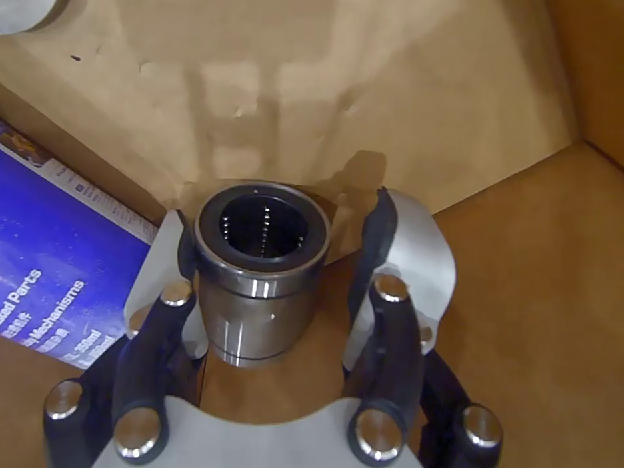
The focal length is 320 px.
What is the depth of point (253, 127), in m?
0.12
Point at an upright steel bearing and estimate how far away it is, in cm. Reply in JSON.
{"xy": [261, 273], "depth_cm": 9.7}
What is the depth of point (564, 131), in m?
0.12
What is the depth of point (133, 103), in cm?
11.6
